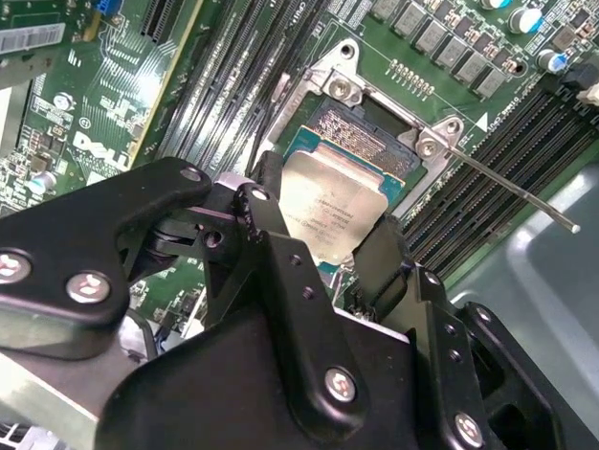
Q1. Camera-to-point at (505, 212) range? Report lengths in millimeters. A rough figure will do.
A1. 181 mm

Q2. I need to know: is the open dark metal-framed socket seen at (366, 138) over 100 mm from the camera?
A2. yes

Q3. What's the distance to the point at (343, 80) from the camera position? Report lengths in millimeters. A rough figure will do.
A3. 150 mm

Q4. Camera-to-point at (299, 264) range? Report lengths in millimeters. A rough figure will do.
A4. 86 mm

Q5. Which is the more faraway one, the point at (74, 408) or the point at (502, 14)?
A5. the point at (502, 14)

